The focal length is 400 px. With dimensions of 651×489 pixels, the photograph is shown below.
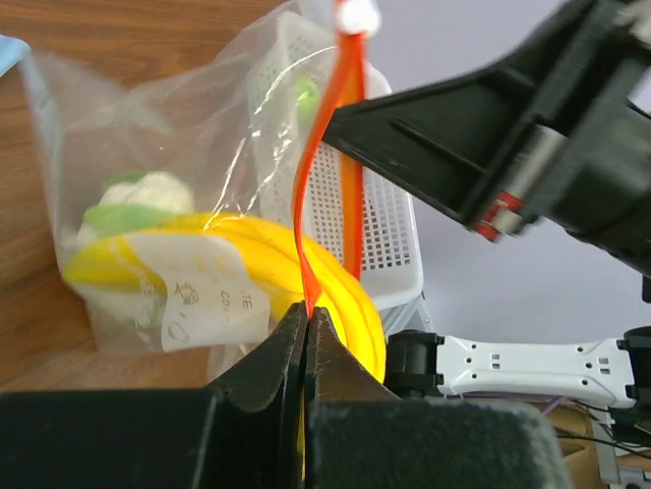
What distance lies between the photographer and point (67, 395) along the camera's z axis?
0.034 m

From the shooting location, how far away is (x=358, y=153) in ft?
0.605

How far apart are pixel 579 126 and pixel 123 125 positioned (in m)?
0.376

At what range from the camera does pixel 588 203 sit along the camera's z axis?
166 millimetres

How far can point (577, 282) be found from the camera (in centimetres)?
65.3

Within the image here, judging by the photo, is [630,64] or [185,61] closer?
[630,64]

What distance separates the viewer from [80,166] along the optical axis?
336 mm

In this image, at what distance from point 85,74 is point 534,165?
0.382 m

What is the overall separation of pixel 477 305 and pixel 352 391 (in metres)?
0.751

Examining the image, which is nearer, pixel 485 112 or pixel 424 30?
pixel 485 112

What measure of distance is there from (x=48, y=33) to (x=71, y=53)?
20 mm

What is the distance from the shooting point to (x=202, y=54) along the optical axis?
468mm

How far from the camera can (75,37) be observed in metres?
0.352

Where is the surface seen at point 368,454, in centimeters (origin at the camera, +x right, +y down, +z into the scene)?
(0.3, 1.6, 3.1)

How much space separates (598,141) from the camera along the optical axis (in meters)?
0.150

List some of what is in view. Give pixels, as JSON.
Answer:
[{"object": "zipper", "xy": [351, 194]}, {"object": "white slider", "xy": [356, 15]}]

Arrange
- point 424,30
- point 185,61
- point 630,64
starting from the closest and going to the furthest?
1. point 630,64
2. point 185,61
3. point 424,30

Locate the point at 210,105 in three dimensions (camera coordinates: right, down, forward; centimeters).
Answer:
(-13.9, -16.2, 45.1)
